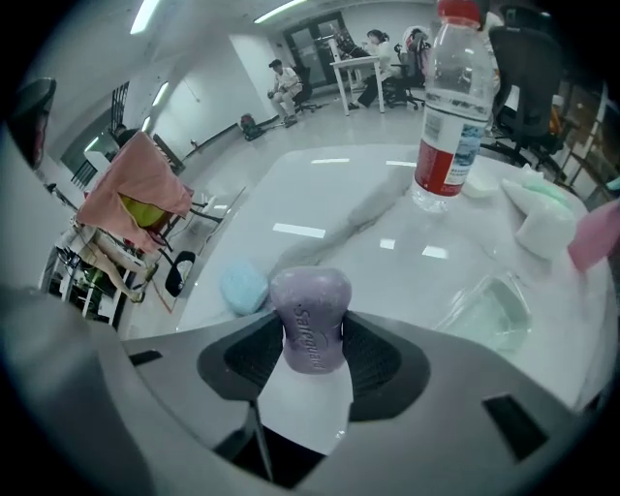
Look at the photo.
farther of the spot at [234, 304] and the spot at [224, 181]: spot at [224, 181]
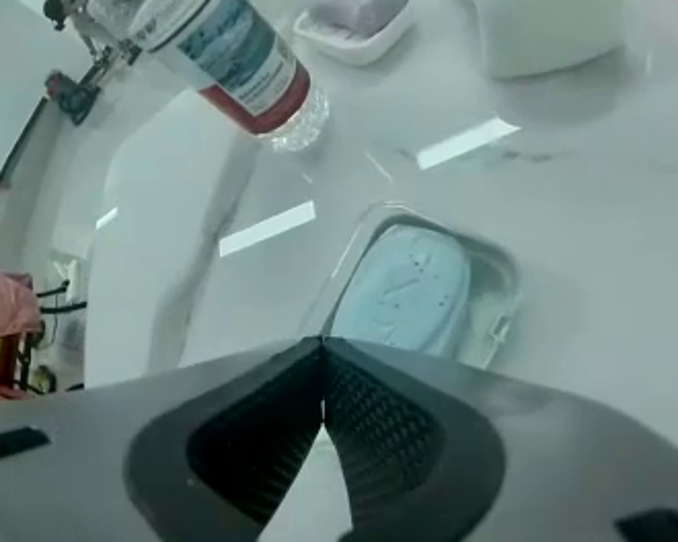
farther of the purple soap located at [356, 21] and the spot at [148, 247]: spot at [148, 247]
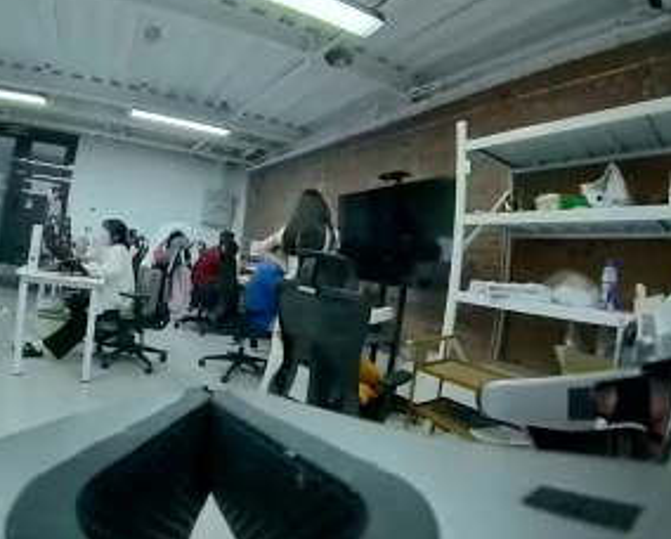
farther of the spot at [279, 98] and the spot at [391, 313]: spot at [279, 98]
